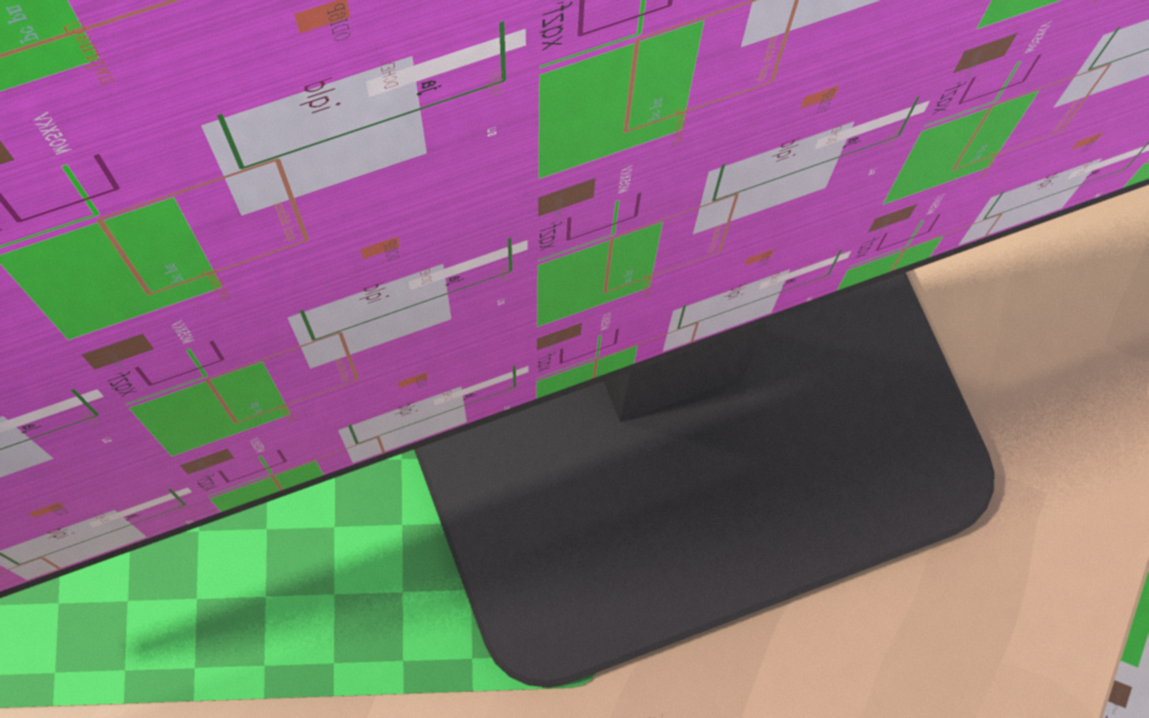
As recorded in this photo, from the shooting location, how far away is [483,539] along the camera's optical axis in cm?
66.8

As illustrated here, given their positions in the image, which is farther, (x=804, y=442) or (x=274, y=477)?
(x=804, y=442)

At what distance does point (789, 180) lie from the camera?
0.445 meters

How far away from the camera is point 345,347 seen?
1.439 ft

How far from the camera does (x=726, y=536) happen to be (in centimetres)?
67.1

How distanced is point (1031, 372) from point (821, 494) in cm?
11.0

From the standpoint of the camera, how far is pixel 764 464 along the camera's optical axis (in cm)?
68.0

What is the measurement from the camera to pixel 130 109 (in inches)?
11.13

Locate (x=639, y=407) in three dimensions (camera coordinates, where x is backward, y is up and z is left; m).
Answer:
(-0.673, -0.020, -0.026)

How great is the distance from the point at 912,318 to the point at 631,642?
0.591ft

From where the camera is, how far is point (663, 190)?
417 mm

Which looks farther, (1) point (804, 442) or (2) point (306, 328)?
(1) point (804, 442)

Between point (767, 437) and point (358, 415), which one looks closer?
point (358, 415)

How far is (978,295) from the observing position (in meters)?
0.716

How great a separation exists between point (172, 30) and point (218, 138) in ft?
0.136

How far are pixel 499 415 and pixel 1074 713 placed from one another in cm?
27.5

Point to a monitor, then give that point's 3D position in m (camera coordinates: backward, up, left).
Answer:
(523,257), at (-0.424, 0.026, 0.013)

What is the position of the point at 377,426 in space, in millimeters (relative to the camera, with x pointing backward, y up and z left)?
(-520, -21, 61)
